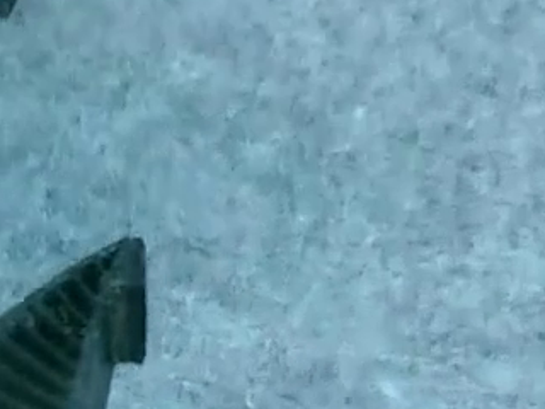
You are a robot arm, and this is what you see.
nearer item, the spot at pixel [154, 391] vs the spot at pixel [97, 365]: The spot at pixel [97, 365].
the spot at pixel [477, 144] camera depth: 6.7 inches.
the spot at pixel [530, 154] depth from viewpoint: 6.8 inches.
